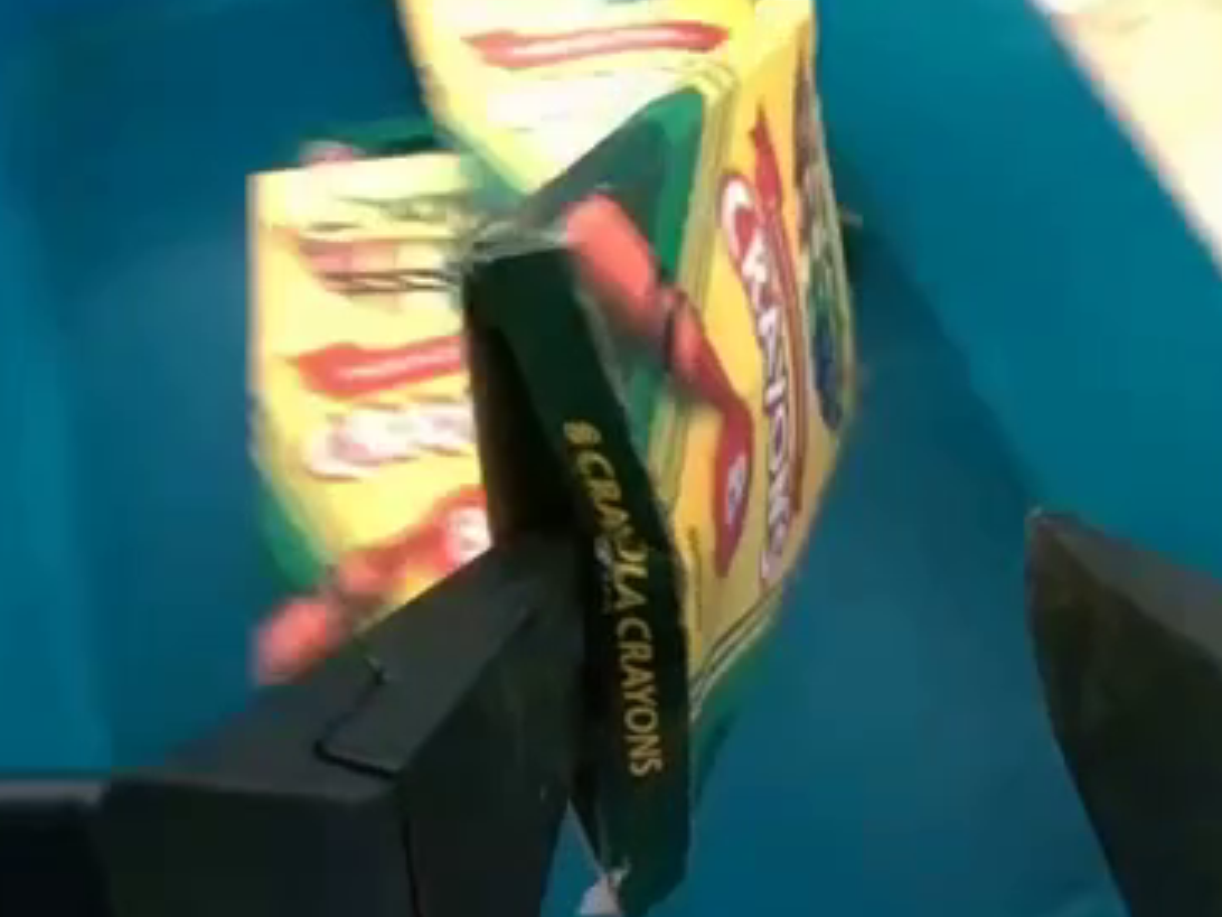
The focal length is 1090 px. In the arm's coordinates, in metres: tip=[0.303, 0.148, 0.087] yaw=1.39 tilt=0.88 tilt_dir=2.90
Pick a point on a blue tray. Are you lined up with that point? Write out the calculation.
Blue tray: at (55, 15)
Spot straight below the gripper: (737, 718)
Gap right in the picture ≈ -0.145 m
Gap up in the picture ≈ 0.139 m
Picture right, in the arm's axes = (cos(yaw), sin(yaw)) = (cos(1.39), sin(1.39)) = (0.180, 0.984)
Picture up, in the arm's axes = (-sin(yaw), cos(yaw)) = (-0.984, 0.180)
Move = gap right × picture right + gap up × picture up = -0.145 × (0.180, 0.984) + 0.139 × (-0.984, 0.180) = (-0.163, -0.118) m
Target = tip + move = (0.303, 0.148) + (-0.163, -0.118) = (0.140, 0.030) m
Length of the move = √((-0.163)² + (-0.118)²) = 0.201 m
Lined up (within 0.02 m)? 0.201 ≥ 0.02, so no
